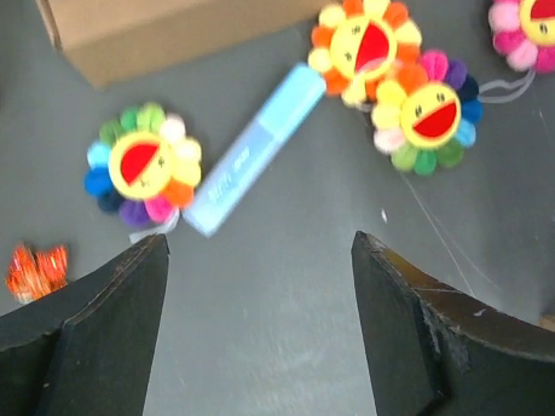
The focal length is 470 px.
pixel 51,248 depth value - 11.3 inches.
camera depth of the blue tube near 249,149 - 11.0 inches.
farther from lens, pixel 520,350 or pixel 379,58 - Pixel 379,58.
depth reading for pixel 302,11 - 11.0 inches.
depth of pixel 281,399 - 12.0 inches.
